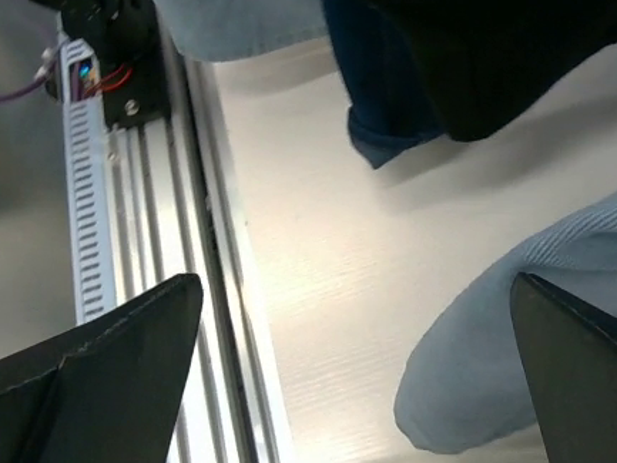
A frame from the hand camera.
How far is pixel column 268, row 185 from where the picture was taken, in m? 0.527 m
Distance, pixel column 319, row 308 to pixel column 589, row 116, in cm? 29.0 cm
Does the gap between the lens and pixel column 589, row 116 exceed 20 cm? yes
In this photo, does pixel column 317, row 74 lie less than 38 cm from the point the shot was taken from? no
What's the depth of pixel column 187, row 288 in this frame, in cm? 14.3 cm
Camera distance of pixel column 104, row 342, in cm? 10.1 cm
